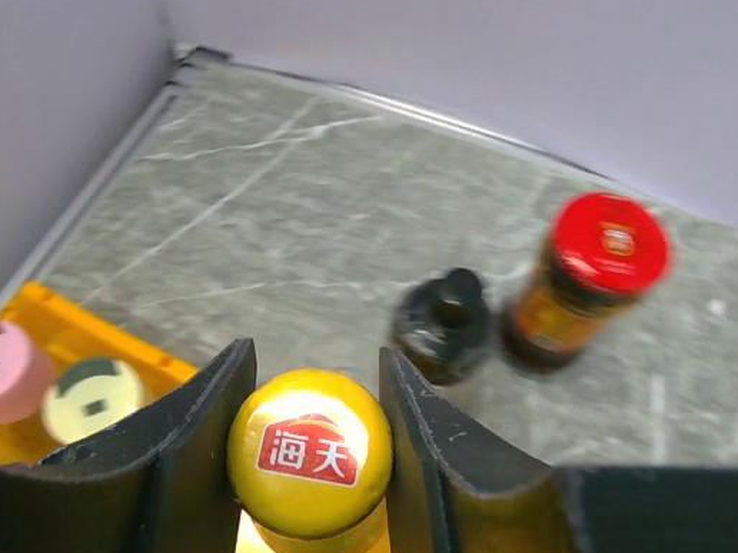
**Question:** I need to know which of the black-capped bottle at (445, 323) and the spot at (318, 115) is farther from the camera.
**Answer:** The spot at (318, 115) is the more distant one.

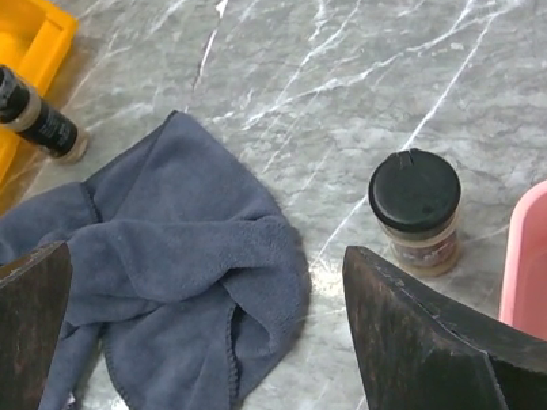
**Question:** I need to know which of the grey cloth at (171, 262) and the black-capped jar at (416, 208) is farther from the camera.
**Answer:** The grey cloth is the more distant one.

